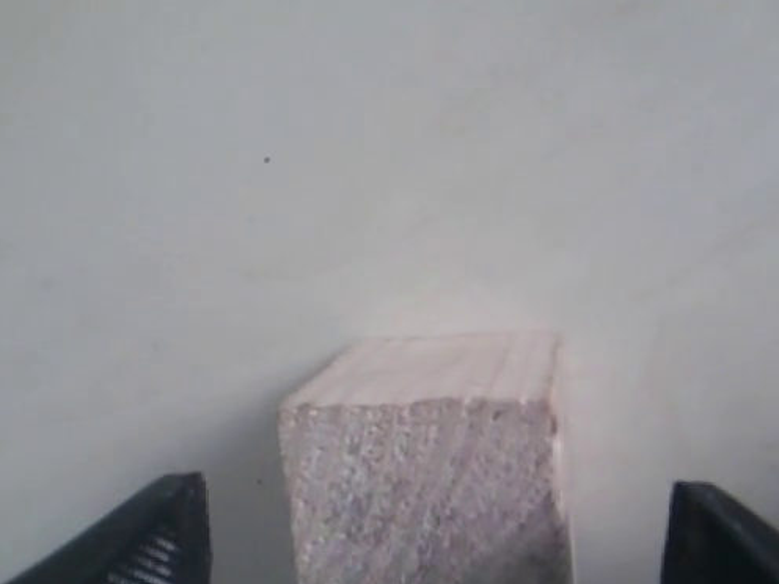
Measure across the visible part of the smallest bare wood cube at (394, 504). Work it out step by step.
True span ≈ 4.8 cm
Edge pixels: (290, 511), (562, 495)
Apparent span = √((562 − 290)² + (511 − 495)²) = 272 px
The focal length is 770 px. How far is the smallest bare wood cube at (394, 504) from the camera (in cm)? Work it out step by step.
Depth = focal length × true span / apparent span = 770 × 4.8 / 272 = 13.6 cm
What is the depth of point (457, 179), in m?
0.17
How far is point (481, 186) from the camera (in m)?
0.17
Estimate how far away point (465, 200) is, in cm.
16.9
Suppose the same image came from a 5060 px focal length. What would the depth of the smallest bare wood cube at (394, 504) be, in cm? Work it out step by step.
Depth = focal length × true span / apparent span = 5060 × 4.8 / 272 = 89.3 cm
